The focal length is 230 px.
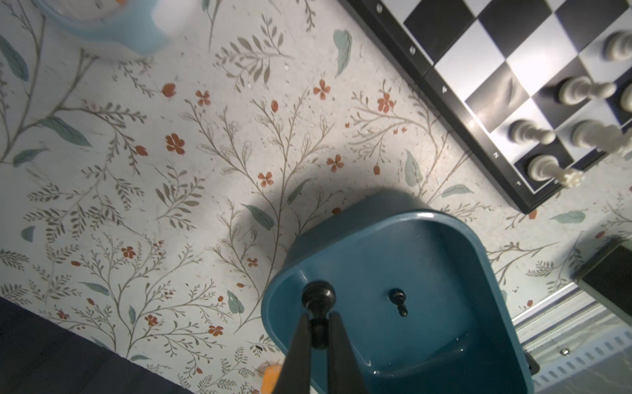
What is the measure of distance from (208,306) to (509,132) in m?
0.322

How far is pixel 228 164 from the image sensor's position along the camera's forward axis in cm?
19.7

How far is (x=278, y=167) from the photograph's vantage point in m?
0.196

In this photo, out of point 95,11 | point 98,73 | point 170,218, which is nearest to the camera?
point 95,11

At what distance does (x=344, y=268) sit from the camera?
0.754 feet

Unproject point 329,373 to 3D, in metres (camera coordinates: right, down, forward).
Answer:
(0.004, 0.050, 0.068)

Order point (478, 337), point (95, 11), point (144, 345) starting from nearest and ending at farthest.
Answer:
point (95, 11), point (478, 337), point (144, 345)

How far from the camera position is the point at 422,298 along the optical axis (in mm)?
240

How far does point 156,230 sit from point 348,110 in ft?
0.687

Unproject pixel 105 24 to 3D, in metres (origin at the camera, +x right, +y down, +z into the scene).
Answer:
(-0.122, -0.094, 0.132)

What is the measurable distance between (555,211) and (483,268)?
0.123 meters

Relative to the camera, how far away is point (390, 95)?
0.171 metres

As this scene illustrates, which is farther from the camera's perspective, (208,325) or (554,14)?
(208,325)

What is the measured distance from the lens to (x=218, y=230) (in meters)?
0.222

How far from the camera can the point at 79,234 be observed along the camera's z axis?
0.230m

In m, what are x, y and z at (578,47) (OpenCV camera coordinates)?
(0.166, -0.089, 0.142)

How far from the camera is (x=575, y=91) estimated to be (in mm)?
144

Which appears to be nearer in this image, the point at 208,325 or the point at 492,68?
the point at 492,68

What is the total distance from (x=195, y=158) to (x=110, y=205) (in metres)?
0.101

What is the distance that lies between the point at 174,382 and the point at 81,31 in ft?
1.253

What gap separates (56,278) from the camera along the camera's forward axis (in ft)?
0.827

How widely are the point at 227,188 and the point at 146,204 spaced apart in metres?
0.081

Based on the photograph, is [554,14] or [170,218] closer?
[554,14]
